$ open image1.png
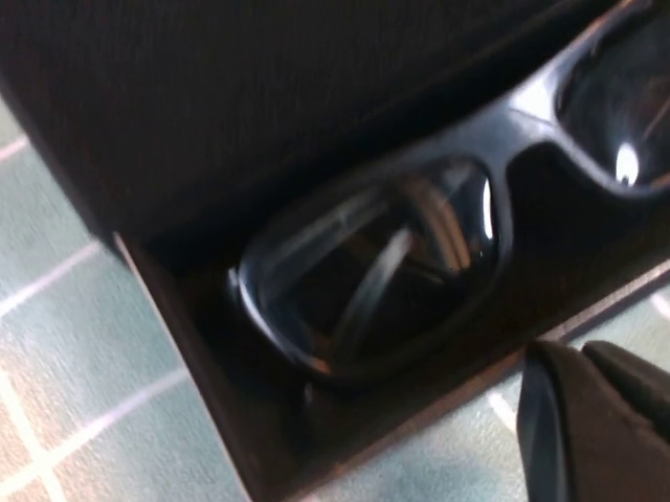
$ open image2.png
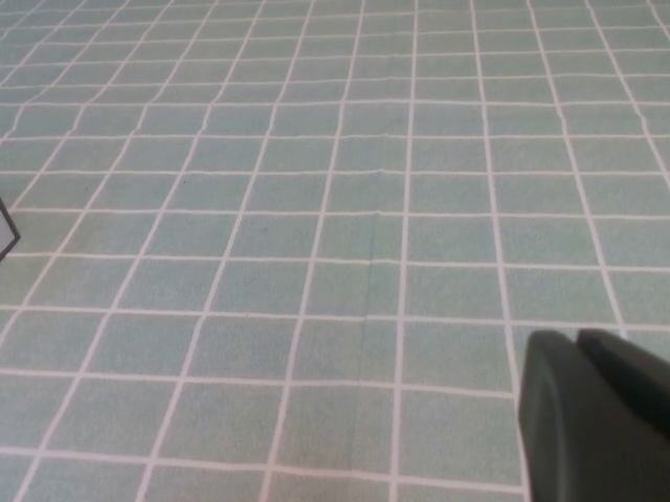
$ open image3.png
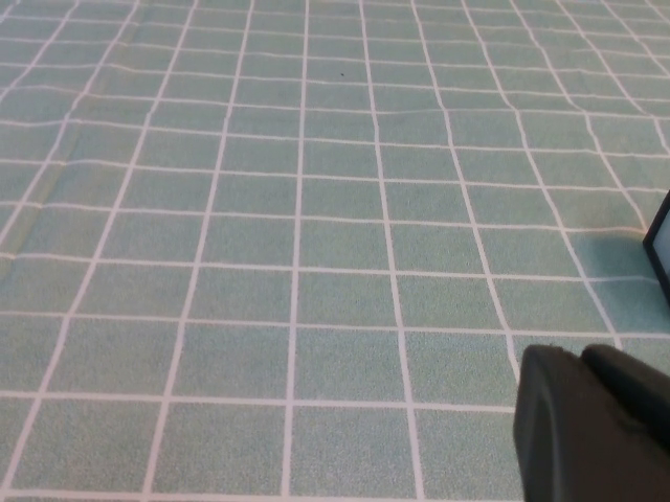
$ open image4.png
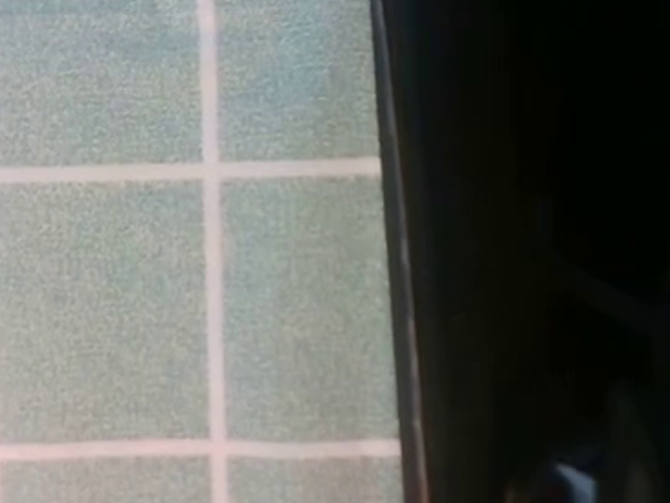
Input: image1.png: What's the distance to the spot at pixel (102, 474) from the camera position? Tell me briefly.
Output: The depth of the spot at pixel (102, 474) is 0.145 metres.
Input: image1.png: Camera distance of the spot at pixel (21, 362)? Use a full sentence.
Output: The spot at pixel (21, 362) lies at roughly 0.154 metres from the camera.
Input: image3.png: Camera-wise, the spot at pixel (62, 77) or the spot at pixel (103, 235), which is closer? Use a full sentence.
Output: Of the spot at pixel (62, 77) and the spot at pixel (103, 235), the lower depth value goes to the spot at pixel (103, 235).
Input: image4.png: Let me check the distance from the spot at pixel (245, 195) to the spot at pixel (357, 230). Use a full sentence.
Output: Going straight from the spot at pixel (245, 195) to the spot at pixel (357, 230) covers 0.020 metres.
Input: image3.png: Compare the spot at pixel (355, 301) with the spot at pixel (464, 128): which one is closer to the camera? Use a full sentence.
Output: Looking at the spot at pixel (355, 301) and the spot at pixel (464, 128), what sits nearer the lens is the spot at pixel (355, 301).
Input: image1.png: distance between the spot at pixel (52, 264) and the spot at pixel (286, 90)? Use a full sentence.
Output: A string stretched from the spot at pixel (52, 264) to the spot at pixel (286, 90) would measure 0.079 metres.
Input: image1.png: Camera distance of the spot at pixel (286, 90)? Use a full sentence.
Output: The spot at pixel (286, 90) has a depth from the camera of 0.127 metres.
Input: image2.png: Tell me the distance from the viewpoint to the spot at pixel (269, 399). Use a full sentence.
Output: The range from the camera to the spot at pixel (269, 399) is 0.265 metres.
